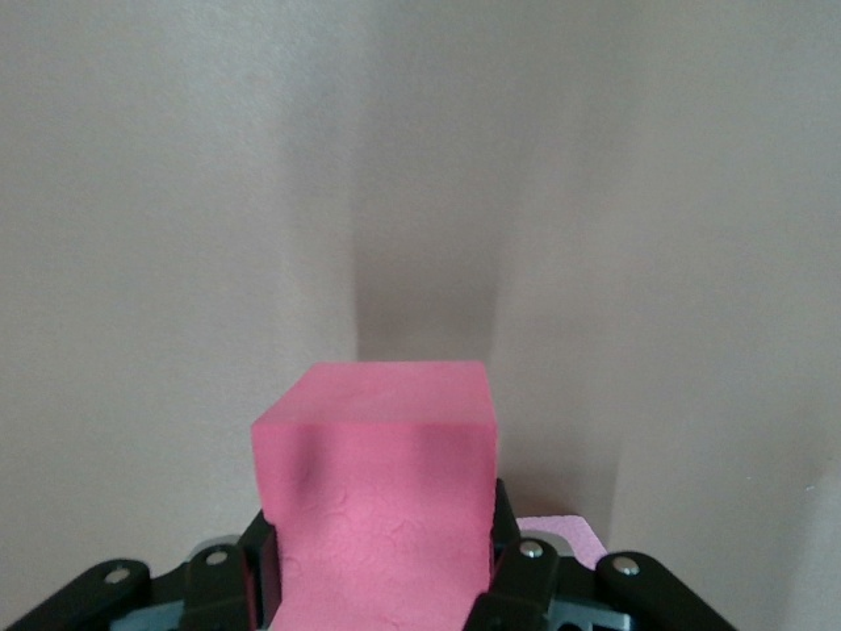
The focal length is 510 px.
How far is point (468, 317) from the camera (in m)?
0.235
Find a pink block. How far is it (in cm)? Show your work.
Location: (375, 454)
Opposite edges: (260, 496), (493, 496)
Apparent size = 493 − 260 = 233 px
True size ≈ 5.6 cm
Depth = focal length × true size / apparent size = 510 × 5.6 / 233 = 12.3 cm
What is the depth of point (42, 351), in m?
0.218
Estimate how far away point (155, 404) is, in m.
0.228
